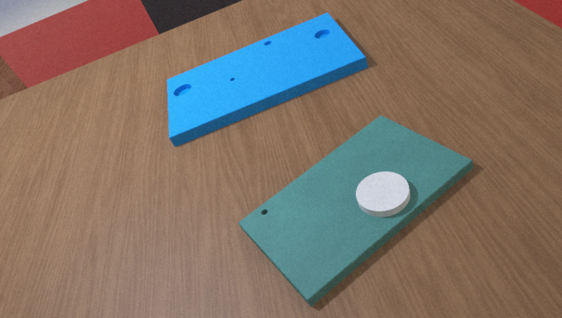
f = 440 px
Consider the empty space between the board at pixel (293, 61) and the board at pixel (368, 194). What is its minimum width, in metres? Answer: 0.09
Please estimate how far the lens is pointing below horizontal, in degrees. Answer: 40
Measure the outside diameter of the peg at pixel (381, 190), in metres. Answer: 0.04
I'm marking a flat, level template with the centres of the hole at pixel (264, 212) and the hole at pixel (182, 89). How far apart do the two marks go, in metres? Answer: 0.23
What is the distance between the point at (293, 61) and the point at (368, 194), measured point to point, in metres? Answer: 0.22
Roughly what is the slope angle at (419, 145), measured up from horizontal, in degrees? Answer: 0
